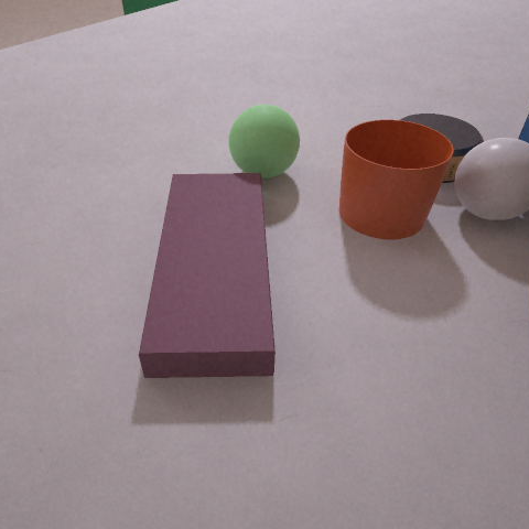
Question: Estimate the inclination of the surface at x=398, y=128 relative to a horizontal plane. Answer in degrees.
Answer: Approx. 88 degrees

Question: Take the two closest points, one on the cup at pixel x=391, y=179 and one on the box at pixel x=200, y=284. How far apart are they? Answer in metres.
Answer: Approx. 0.07 m

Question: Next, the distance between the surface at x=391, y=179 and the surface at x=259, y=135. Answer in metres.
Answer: Approx. 0.12 m

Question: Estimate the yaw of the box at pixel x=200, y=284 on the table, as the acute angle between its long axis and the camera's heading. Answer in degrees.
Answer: Approx. 4 degrees

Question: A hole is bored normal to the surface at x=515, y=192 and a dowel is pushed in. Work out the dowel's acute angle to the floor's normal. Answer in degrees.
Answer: Approx. 76 degrees

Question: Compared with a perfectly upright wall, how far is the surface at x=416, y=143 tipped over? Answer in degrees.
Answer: Approx. 3 degrees

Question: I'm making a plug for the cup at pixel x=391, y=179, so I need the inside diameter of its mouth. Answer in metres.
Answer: Approx. 0.08 m

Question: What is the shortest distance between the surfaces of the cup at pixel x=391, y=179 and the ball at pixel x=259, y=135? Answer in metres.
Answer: Approx. 0.05 m

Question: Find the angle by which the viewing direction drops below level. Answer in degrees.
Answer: Approx. 42 degrees

